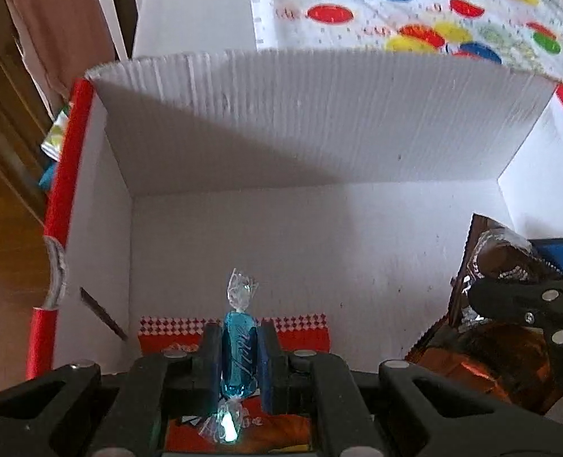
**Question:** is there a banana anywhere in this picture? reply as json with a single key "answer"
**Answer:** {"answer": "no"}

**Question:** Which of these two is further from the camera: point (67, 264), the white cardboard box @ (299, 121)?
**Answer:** The more distant is the white cardboard box @ (299, 121).

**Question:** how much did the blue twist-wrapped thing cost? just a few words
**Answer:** can't tell from the photo

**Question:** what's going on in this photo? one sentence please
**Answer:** a robot or hand-held gripper's dark jaws are reaching into an open white box with red edges that has a few shiny wrapped items in it.

